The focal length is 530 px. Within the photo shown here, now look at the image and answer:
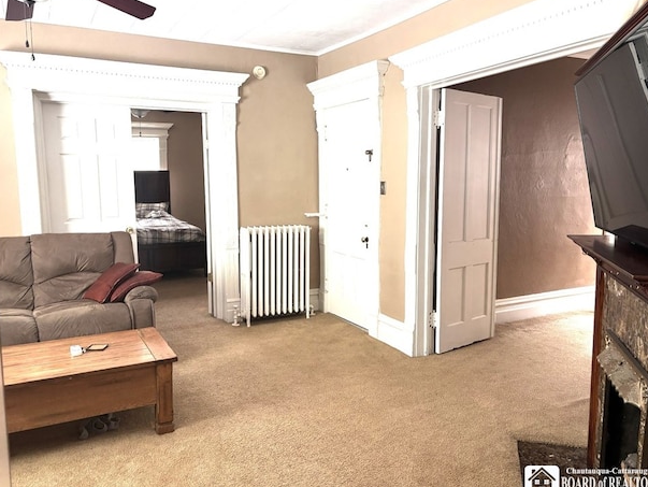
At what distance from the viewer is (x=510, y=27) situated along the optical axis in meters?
3.08

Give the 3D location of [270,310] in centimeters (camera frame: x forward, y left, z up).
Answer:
(502, 51, -63)

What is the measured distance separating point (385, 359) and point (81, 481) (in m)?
2.25

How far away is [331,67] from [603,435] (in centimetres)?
383

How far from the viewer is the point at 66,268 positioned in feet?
12.8

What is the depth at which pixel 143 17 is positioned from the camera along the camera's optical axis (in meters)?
2.73

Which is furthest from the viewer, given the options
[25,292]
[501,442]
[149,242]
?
[149,242]

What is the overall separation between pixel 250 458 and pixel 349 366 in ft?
4.52

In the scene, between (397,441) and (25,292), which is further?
(25,292)

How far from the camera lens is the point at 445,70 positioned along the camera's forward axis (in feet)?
11.8

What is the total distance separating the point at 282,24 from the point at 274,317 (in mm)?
2647

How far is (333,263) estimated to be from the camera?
5.21 m

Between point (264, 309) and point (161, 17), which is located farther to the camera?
point (264, 309)

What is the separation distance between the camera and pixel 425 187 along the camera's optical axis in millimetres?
3984

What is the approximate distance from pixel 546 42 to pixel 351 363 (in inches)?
95.9

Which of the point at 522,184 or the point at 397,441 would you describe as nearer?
the point at 397,441

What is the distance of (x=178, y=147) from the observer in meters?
8.86

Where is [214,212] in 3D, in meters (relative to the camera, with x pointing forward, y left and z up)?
(4.98, 1.03, 0.29)

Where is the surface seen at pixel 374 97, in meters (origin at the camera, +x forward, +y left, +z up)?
(4.35, -0.41, 1.20)

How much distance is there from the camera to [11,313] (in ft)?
11.3

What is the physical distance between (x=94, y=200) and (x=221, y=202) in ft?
3.60

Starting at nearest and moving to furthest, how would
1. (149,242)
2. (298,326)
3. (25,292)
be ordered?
(25,292)
(298,326)
(149,242)

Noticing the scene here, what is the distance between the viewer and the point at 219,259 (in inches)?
196
